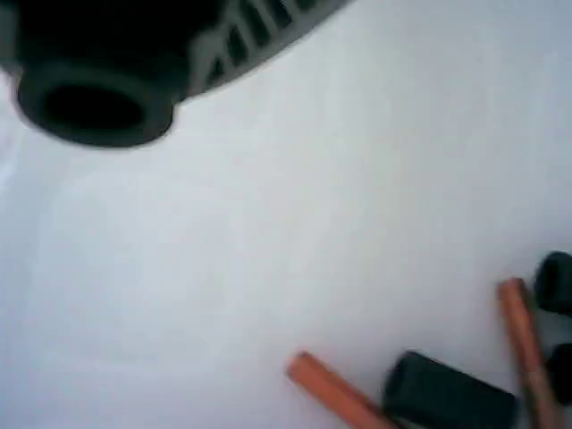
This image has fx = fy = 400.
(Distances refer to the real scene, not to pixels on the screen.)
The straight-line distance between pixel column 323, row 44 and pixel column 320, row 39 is 0.003 m.
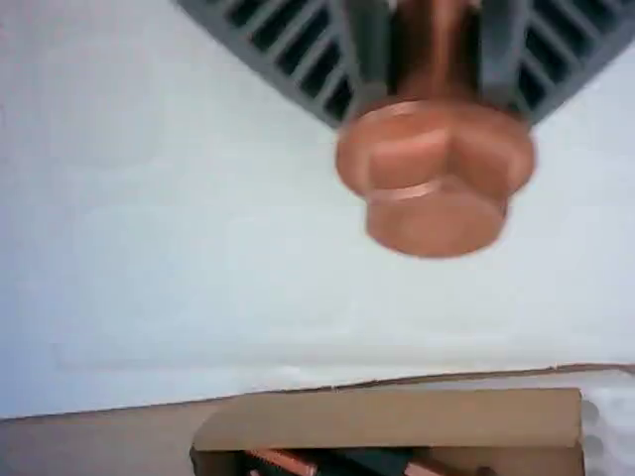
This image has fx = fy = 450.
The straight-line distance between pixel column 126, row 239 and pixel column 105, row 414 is 0.111 m.
